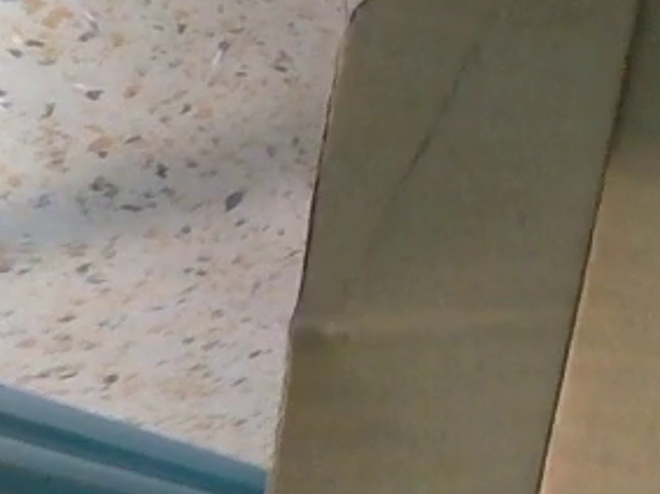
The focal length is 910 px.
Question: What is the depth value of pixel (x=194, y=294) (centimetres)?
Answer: 20 centimetres

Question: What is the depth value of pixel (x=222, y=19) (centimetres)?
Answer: 15 centimetres

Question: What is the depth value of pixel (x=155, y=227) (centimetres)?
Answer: 18 centimetres

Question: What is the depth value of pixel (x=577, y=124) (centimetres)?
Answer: 12 centimetres

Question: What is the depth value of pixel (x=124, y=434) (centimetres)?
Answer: 22 centimetres

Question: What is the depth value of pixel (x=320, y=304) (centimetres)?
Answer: 11 centimetres

